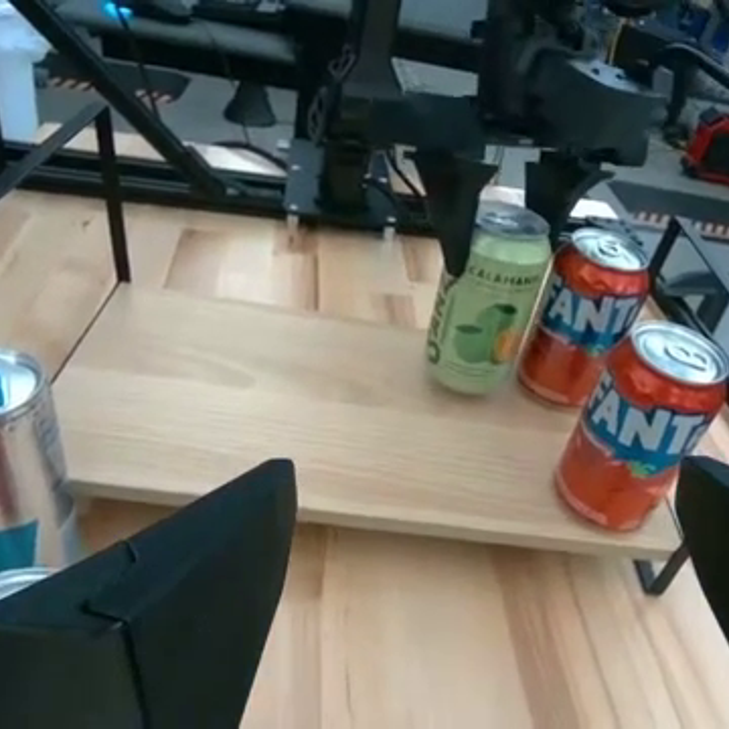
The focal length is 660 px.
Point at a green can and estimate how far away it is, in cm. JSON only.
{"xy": [484, 302], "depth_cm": 42.6}
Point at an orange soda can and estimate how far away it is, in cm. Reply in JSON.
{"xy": [596, 286], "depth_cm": 42.5}
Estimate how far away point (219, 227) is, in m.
0.68
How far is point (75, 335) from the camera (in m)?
0.51
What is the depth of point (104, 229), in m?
0.63
